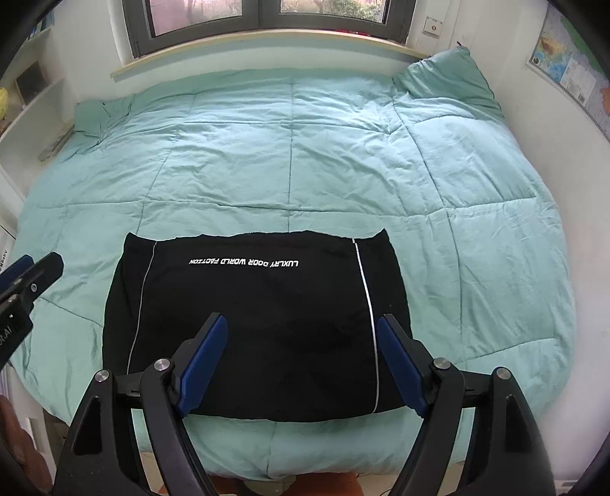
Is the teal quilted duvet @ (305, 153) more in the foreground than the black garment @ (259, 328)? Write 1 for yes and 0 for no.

0

